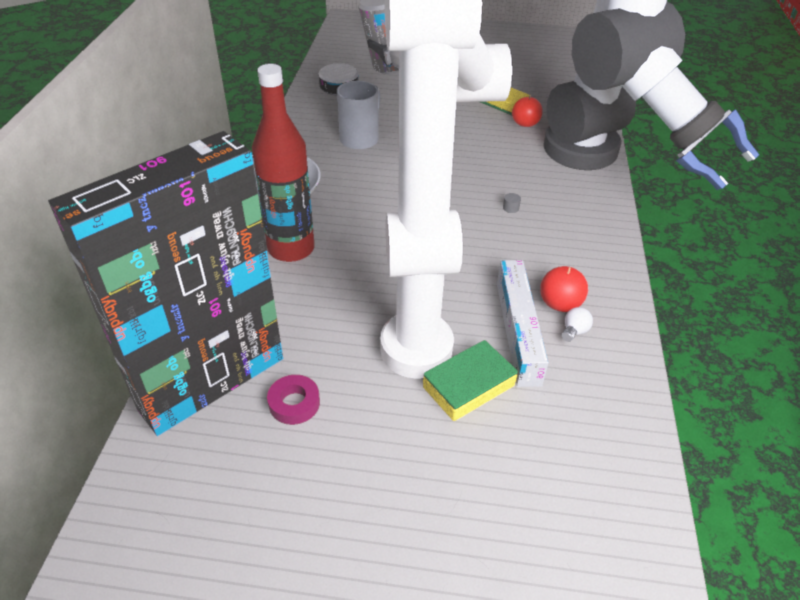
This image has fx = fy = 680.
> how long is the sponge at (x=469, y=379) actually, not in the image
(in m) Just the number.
0.111
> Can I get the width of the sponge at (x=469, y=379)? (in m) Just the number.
0.073
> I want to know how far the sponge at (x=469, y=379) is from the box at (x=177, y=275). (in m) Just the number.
0.381
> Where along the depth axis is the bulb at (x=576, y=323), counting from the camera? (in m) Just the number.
0.947
